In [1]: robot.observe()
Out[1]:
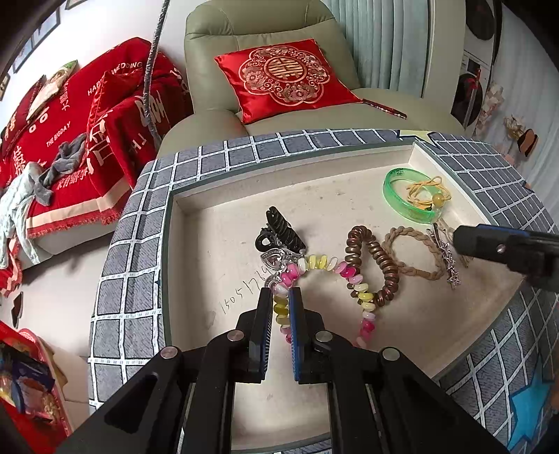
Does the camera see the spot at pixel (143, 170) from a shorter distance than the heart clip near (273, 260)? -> No
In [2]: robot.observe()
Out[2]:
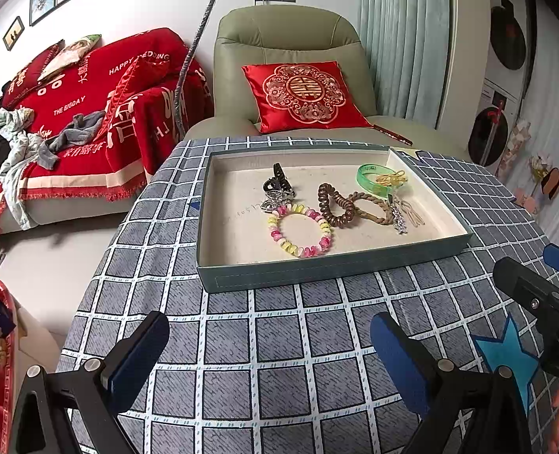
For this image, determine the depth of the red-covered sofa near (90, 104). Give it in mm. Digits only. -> 1007
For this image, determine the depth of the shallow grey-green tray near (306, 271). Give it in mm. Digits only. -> 195
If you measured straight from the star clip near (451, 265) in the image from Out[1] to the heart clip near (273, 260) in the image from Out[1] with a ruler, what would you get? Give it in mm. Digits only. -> 152
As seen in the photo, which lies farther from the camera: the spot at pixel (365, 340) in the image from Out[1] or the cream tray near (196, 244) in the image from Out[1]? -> cream tray near (196, 244) in the image from Out[1]
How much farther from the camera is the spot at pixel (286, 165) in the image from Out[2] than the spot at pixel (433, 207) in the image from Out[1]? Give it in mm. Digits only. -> 186
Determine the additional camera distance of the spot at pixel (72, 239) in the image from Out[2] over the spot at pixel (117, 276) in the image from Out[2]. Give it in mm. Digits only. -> 777
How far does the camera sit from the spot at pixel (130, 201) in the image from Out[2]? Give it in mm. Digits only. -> 872
